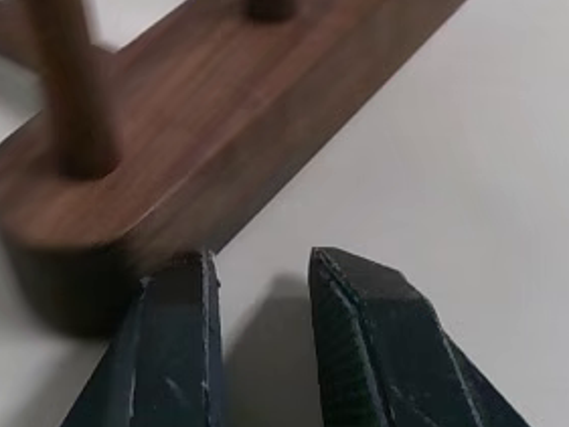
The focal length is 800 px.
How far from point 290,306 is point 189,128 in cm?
2.7

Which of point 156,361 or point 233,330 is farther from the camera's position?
point 233,330

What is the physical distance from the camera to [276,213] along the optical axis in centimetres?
11.4

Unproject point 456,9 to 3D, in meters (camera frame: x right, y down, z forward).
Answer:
(0.030, -0.036, 0.144)

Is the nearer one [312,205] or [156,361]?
[156,361]

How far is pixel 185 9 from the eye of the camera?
11.3 centimetres

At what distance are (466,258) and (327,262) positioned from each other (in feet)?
0.070

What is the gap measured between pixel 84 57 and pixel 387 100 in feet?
0.198

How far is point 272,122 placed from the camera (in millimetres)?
104

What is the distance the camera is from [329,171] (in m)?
0.120

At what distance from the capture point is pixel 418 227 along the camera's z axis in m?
0.113

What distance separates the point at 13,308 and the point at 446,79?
0.076m

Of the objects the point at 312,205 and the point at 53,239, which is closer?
the point at 53,239

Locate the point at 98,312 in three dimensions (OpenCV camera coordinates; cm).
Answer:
(-2.3, 1.2, 9.5)

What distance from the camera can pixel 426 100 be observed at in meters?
0.129

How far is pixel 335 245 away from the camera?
111 mm

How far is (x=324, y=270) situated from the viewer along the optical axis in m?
0.098

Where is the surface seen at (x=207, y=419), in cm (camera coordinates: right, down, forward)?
(-0.7, 1.7, 6.7)

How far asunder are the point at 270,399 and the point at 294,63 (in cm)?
4.3

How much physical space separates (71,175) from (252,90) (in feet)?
0.085

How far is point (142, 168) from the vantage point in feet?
0.305
